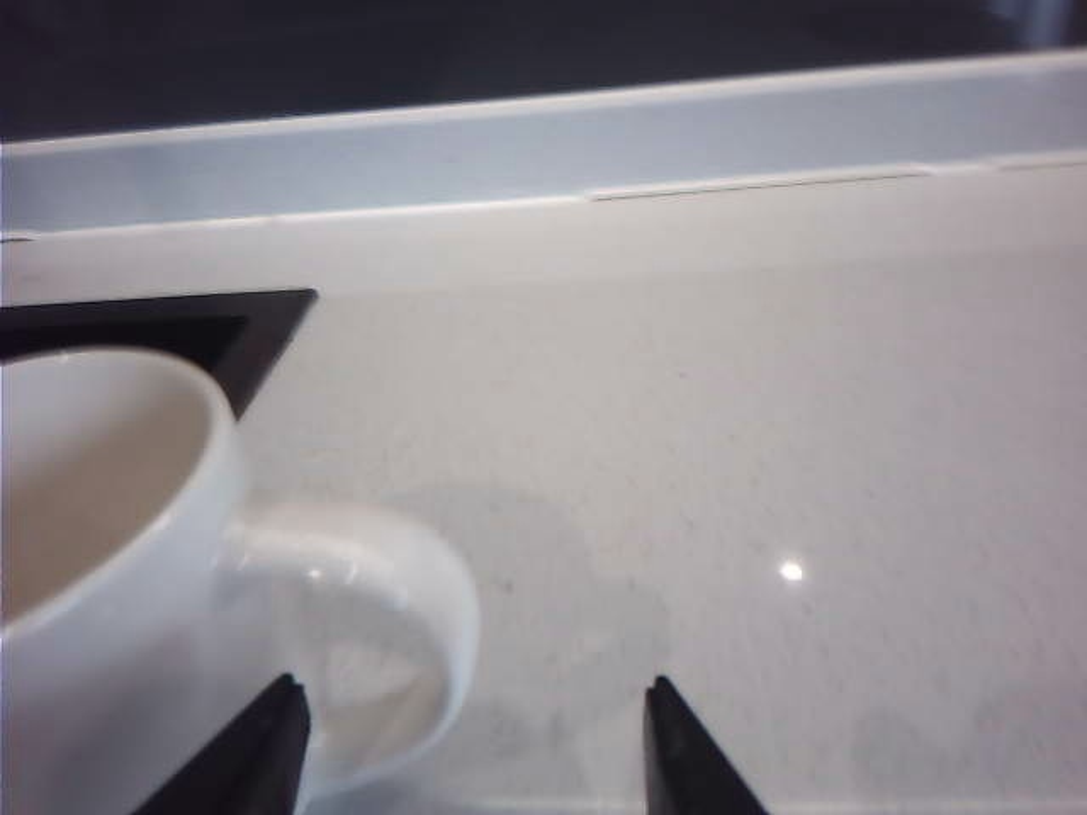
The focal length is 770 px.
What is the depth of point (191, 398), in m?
0.152
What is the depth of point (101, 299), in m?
0.406
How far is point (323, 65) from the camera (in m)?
0.446
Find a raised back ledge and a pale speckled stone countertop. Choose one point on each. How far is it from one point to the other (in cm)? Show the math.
Raised back ledge: at (680, 128), depth ≈ 43.9 cm
Pale speckled stone countertop: at (763, 442), depth ≈ 26.3 cm
Offset across the image ≈ 17.0 cm
Depth offset = 43.9 - 26.3 = 17.6 cm
Straight-line distance = √(offset across the image² + depth offset²) = √(17.0² + 17.6²) = 24.5 cm
